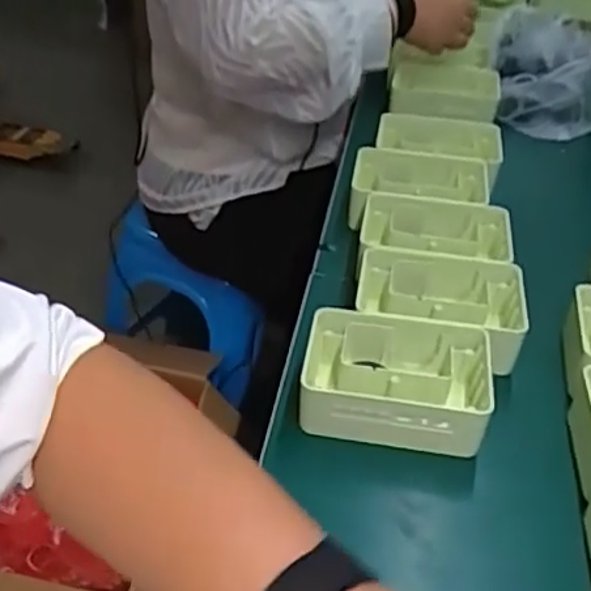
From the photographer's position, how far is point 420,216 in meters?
0.799

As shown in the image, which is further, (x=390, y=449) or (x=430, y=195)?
(x=430, y=195)

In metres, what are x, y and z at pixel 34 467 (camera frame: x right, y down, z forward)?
(-0.133, 0.088, 0.373)

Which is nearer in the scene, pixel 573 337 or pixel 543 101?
pixel 573 337

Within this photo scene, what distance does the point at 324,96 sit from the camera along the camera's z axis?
39.05 inches

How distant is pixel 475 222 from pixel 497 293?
0.104m

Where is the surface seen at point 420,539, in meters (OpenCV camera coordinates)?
(0.086, 0.168, 0.515)

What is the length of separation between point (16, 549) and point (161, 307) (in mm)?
550

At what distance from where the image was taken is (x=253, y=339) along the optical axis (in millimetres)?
1360

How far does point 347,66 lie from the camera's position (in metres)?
1.018

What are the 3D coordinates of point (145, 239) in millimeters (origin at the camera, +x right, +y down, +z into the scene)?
(-264, -96, 1336)

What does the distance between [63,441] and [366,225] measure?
1.553ft

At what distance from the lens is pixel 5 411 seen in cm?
33.6

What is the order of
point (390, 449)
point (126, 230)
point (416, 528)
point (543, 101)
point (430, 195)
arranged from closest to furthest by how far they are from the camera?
point (416, 528) → point (390, 449) → point (430, 195) → point (543, 101) → point (126, 230)

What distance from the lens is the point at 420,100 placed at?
3.414ft

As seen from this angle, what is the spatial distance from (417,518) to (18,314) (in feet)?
1.033

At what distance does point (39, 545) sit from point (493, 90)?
2.791 feet

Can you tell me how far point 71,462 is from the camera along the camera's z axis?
1.204 feet

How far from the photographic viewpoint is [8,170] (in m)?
2.424

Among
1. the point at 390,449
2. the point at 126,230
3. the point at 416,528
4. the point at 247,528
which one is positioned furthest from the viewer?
the point at 126,230

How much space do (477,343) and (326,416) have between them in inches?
5.60

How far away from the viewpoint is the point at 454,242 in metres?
0.773

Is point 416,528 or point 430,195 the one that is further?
point 430,195
